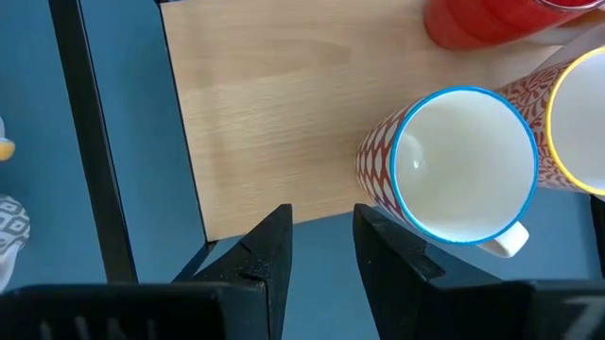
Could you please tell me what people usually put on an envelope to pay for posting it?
A postage stamp
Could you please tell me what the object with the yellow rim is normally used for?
Drinking hot beverages
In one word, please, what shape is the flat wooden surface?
Rectangular
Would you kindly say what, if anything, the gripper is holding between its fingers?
The gripper isn't holding anything between its fingers.
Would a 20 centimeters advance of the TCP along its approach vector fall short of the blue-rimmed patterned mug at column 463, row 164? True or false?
False
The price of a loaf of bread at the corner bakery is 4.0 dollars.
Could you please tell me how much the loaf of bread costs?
4.0 dollars
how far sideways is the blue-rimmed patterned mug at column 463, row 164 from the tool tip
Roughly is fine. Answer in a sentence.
The lateral shift required before the jaws line up with the blue-rimmed patterned mug at column 463, row 164 is 9 centimeters to the right.
